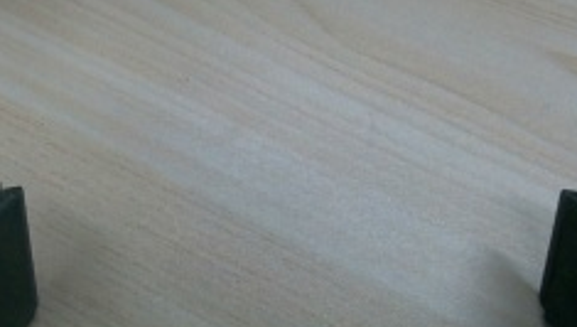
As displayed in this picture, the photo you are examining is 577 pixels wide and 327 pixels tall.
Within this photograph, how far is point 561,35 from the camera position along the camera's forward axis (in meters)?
0.133

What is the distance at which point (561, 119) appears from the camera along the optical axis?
0.121 meters

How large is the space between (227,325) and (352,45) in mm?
70

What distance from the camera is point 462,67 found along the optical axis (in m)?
0.126

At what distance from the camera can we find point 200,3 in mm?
130

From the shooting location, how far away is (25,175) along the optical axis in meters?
0.105

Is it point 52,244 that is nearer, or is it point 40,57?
point 52,244

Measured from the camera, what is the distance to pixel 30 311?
8.5 cm

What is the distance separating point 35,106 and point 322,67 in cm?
6.5

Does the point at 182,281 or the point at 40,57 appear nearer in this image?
the point at 182,281

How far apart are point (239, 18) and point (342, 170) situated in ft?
0.152

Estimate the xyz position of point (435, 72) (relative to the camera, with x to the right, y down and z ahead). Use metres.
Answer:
(0.033, -0.021, 0.125)

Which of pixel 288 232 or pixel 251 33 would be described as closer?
pixel 288 232

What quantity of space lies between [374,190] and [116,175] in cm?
5.2

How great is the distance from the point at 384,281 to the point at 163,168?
4.9 centimetres

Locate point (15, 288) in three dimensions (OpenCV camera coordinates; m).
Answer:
(-0.039, 0.018, 0.073)

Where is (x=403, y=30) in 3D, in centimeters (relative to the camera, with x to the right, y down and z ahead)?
(2.7, -3.2, 13.0)

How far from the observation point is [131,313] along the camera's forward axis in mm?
94

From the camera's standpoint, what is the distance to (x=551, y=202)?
0.111 meters

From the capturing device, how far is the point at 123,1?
129mm

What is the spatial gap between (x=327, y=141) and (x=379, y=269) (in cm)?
2.9
